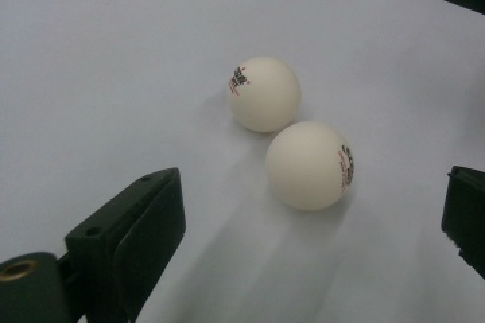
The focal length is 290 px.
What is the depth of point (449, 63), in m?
0.253
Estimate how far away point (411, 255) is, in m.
0.138
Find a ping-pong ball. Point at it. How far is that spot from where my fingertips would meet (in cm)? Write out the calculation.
Where the fingertips would meet: pixel (309, 181), depth ≈ 11.4 cm
Ping-pong ball: pixel (309, 155), depth ≈ 11.7 cm
Ahead = object depth - fingertip depth = 11.7 - 11.4 = 0.3 cm
Right of the fingertips ≈ 0.0 cm
Down from the fingertips ≈ -1.0 cm
Total distance = √(ahead² + right² + down²) = √(0.3² + 0.0² + (-1.0)²) = 1.0 cm
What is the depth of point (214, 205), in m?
0.138
